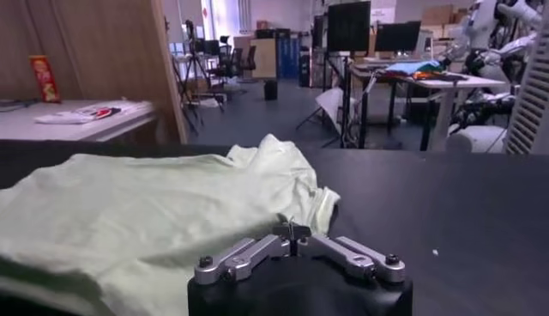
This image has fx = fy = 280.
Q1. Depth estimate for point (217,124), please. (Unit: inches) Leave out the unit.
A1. 150.9

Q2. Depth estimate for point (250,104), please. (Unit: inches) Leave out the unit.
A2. 194.5

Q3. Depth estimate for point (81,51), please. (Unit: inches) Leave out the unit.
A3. 55.9

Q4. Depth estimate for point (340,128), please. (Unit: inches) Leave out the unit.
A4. 124.8

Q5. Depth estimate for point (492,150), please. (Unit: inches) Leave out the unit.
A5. 92.0

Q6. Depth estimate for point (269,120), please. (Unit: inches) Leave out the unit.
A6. 155.1

